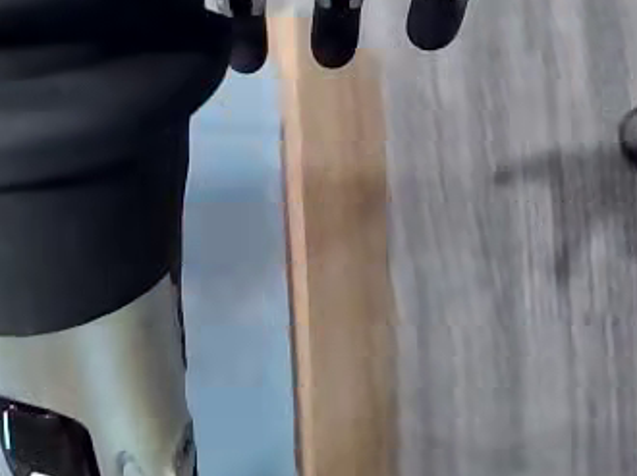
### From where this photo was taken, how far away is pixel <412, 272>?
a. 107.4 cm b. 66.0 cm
b.

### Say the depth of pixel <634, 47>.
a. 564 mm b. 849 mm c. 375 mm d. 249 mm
a.

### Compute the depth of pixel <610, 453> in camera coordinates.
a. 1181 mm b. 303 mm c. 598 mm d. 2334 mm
c.

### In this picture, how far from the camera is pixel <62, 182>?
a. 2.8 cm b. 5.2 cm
b.

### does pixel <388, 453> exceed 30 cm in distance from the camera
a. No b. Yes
b.

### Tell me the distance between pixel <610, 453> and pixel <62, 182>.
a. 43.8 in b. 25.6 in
b.

